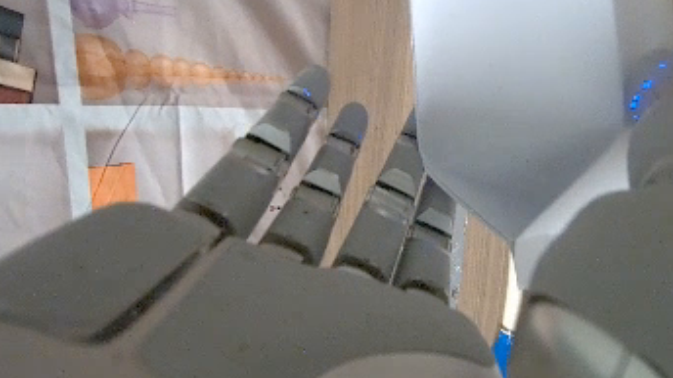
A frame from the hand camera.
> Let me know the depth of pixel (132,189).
Pixel (132,189) is at a depth of 501 mm.
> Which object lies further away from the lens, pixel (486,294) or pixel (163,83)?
Between pixel (486,294) and pixel (163,83), the one lying at greater depth is pixel (163,83).
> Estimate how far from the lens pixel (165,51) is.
Pixel (165,51) appears at a camera distance of 482 mm.
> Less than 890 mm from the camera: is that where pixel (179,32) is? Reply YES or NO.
YES.
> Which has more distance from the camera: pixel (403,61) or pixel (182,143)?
Between pixel (182,143) and pixel (403,61), the greater distance from the camera belongs to pixel (182,143).
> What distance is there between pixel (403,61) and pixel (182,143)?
Going straight from pixel (403,61) to pixel (182,143) covers 256 mm.
